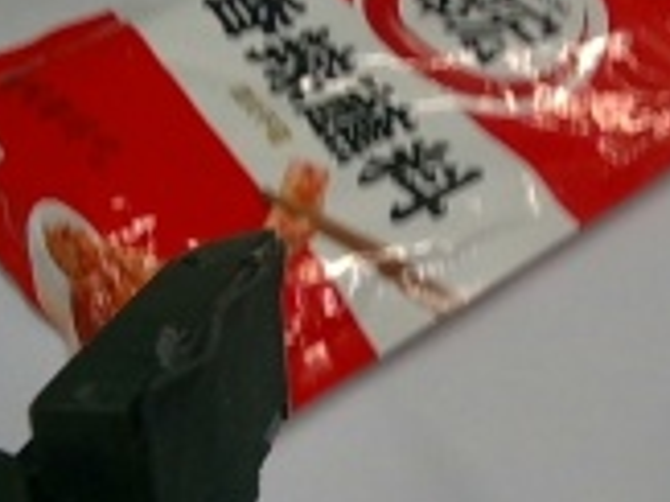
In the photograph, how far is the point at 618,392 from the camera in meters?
0.197

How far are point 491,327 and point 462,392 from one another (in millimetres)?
18

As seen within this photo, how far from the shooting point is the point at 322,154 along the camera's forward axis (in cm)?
23.6

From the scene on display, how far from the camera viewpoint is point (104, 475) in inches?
2.83

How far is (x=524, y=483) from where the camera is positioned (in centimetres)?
19.1

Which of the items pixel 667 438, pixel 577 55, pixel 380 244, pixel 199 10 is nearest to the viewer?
pixel 667 438

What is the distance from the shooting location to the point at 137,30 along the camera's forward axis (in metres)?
0.272

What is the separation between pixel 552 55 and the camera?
0.805ft

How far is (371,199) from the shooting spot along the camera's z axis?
0.224m

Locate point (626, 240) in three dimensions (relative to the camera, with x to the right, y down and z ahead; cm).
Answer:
(7.4, -0.3, 21.8)

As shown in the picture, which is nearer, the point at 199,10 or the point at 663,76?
the point at 663,76

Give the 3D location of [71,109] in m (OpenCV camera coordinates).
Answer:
(-0.067, -0.037, 0.252)

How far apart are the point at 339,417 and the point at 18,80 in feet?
0.439

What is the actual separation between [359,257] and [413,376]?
3.1cm

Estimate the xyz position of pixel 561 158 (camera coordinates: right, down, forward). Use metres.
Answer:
(0.059, -0.024, 0.227)

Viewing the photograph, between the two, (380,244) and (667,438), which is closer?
(667,438)

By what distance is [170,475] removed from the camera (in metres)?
0.074

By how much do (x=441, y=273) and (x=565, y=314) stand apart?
0.031 metres

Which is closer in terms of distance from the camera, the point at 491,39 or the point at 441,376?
the point at 441,376

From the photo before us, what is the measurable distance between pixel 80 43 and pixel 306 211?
0.098m

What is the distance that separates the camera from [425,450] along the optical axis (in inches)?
7.87

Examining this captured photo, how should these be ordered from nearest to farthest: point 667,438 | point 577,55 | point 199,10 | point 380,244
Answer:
point 667,438 < point 380,244 < point 577,55 < point 199,10

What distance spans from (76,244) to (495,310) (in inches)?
3.93
